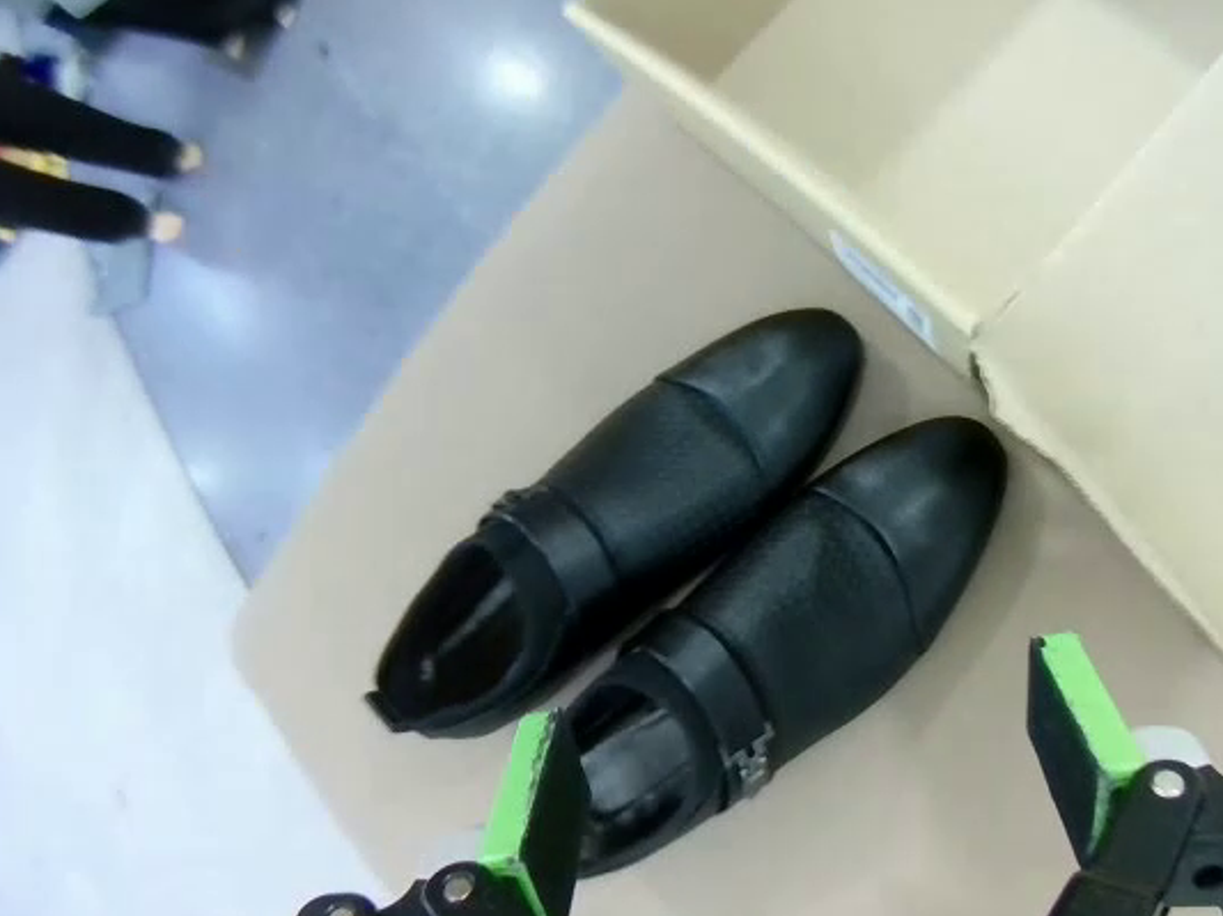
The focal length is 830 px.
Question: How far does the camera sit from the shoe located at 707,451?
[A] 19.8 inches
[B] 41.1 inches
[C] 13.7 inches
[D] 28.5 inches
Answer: C

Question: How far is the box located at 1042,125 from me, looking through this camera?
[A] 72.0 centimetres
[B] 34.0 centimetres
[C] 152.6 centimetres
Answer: B

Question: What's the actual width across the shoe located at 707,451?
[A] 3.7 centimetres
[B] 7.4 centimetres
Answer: B

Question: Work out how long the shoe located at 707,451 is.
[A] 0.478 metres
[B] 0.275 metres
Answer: B

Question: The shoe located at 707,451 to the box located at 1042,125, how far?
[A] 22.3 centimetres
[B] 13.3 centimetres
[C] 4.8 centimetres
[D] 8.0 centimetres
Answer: A

